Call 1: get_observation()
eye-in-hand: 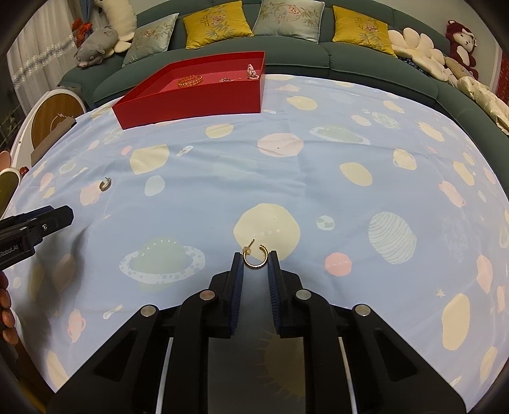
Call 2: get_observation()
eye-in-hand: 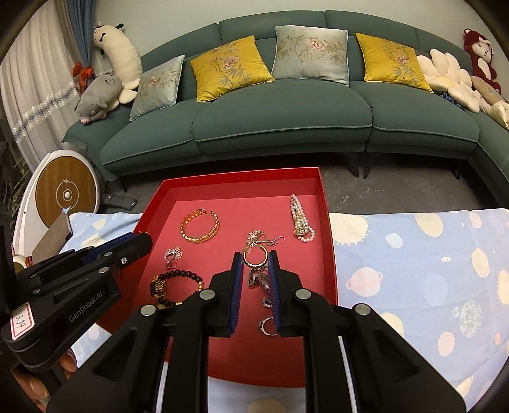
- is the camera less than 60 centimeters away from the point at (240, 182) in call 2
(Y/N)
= Y
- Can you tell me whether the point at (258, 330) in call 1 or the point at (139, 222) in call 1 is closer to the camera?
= point at (258, 330) in call 1
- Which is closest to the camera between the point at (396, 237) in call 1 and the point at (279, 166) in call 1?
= point at (396, 237) in call 1
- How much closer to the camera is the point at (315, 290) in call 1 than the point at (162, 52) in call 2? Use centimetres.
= 88.9
